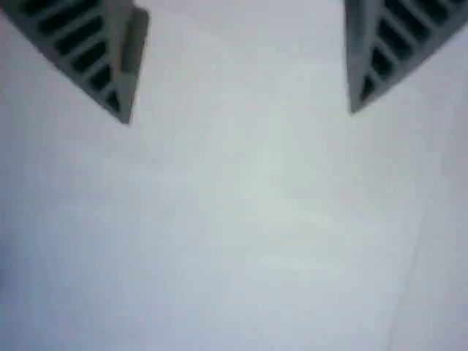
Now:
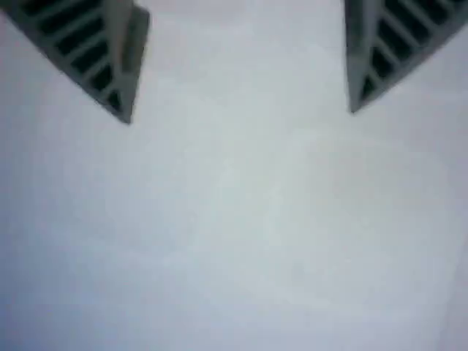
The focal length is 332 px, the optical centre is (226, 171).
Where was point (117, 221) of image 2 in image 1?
[124, 255]
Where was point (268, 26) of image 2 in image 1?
[259, 84]
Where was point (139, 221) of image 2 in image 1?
[144, 255]
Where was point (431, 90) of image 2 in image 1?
[402, 138]
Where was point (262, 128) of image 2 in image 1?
[255, 171]
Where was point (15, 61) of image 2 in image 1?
[39, 113]
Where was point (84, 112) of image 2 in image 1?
[98, 158]
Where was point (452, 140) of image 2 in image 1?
[423, 181]
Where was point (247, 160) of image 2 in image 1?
[241, 199]
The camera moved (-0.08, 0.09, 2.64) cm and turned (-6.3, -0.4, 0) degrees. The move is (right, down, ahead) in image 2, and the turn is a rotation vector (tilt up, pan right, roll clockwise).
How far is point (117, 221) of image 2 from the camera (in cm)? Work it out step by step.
Same point in image 1: (124, 255)
Lens distortion: small
Corrected for the turn = (124, 255) rotated by (6.3, 0.4, 0) degrees = (129, 217)
Disparity in x = 129 - 117 = 12 px
Pixels from centre = 129 - 226 = -97 px
Depth = (focal length * move right - pixels from centre * move ahead) / disparity = (332 * (-0.08) - (-97) * 2.64) / 12 = (-26.56 - (-256.08)) / 12 = 229.52 / 12 = 19.1 cm
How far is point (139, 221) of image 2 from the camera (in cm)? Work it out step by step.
Same point in image 1: (144, 255)
Lens distortion: small
Corrected for the turn = (144, 255) rotated by (6.3, 0.4, 0) degrees = (148, 217)
Disparity in x = 148 - 139 = 9 px, too small to triangulate
Estimated depth ≈ 19.9 cm
